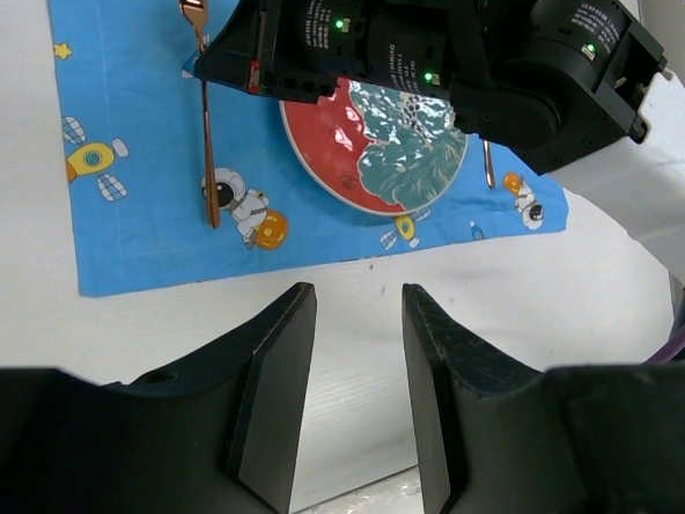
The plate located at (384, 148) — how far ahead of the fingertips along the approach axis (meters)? 0.277 meters
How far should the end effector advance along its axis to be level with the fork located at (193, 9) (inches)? 10.6 inches
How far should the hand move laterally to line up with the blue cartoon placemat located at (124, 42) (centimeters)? 18.6 centimeters left
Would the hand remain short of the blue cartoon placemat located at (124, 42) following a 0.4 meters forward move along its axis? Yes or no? no
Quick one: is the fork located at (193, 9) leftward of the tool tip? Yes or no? yes
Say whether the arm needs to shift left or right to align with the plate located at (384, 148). right
